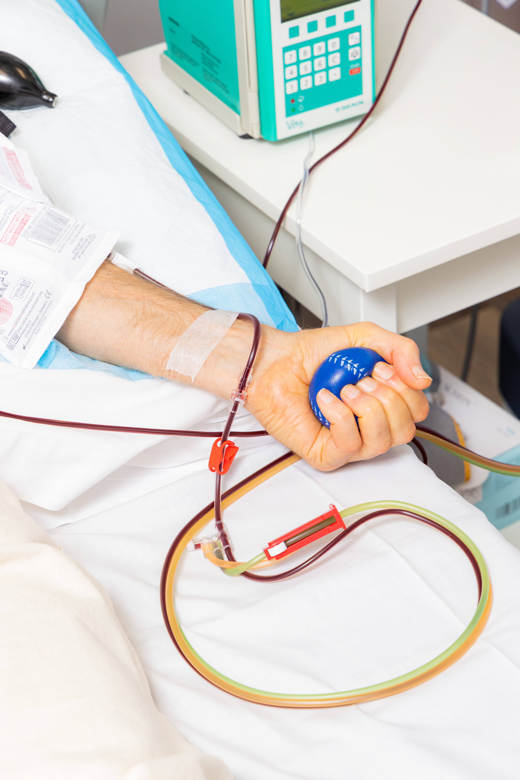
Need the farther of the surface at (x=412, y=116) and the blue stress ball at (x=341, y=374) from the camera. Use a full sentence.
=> Of the surface at (x=412, y=116) and the blue stress ball at (x=341, y=374), the one with the larger depth is the surface at (x=412, y=116).
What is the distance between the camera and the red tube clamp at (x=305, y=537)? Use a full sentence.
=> From the viewpoint of this photo, the red tube clamp at (x=305, y=537) is 35.3 inches away.
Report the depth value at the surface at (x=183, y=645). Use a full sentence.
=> Looking through the camera, the surface at (x=183, y=645) is about 33.7 inches away.
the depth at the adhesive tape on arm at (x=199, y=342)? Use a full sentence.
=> The camera sees the adhesive tape on arm at (x=199, y=342) at a depth of 39.9 inches.
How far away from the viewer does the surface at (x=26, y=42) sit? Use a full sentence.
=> By my estimate, the surface at (x=26, y=42) is 52.1 inches from the camera.
